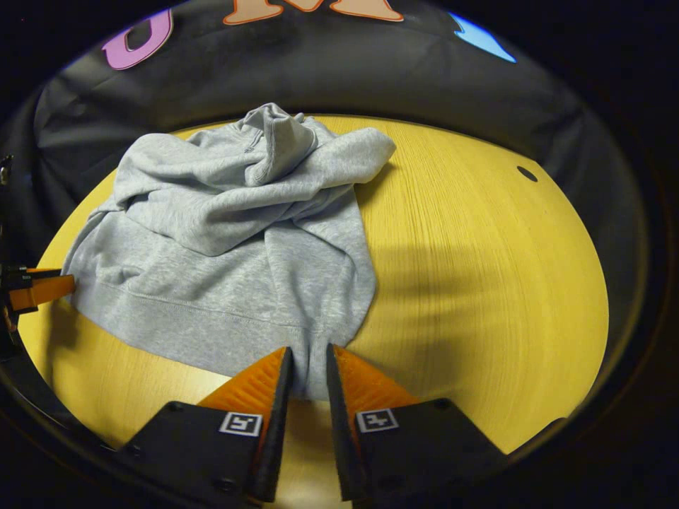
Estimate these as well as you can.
Question: Tell me the distance from the viewpoint to the sweatshirt at (233, 254). Answer in millimeters.
Answer: 174

Question: Point to the table, then give the depth in millimeters.
Answer: (474, 268), 190 mm

Question: What's the range from the camera to the spot at (353, 275)? Answer in millimeters.
Answer: 176

